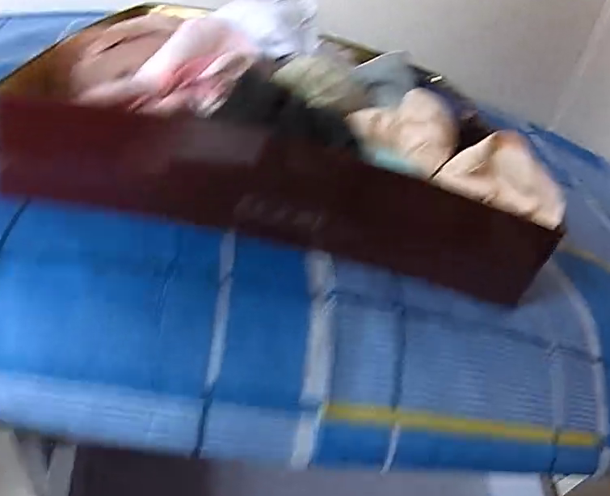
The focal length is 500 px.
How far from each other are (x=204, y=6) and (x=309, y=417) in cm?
52.0

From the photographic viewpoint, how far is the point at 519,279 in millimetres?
227

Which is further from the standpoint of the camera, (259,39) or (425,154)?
(259,39)

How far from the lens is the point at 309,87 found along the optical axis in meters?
0.28

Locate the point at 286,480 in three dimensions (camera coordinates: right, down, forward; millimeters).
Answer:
(-15, 230, 458)

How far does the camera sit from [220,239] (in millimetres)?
206

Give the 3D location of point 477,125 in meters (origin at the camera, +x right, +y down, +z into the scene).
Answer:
(0.111, -0.084, 0.304)

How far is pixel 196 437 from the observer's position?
171 mm

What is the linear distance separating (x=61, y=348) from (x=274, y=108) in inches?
5.66

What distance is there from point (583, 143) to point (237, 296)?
74.4 cm

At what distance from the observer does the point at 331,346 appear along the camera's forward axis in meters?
0.19

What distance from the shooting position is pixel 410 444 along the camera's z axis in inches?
7.54

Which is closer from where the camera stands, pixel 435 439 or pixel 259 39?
pixel 435 439

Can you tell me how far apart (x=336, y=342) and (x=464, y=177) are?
10.9 cm

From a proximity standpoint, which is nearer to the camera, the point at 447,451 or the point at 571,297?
the point at 447,451

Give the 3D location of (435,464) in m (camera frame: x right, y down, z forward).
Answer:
(0.059, 0.090, 0.197)

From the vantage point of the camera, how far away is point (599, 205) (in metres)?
0.48

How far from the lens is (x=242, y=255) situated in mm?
205

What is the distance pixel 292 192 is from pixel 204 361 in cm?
7.5

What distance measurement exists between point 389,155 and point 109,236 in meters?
0.14

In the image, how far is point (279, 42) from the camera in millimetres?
342
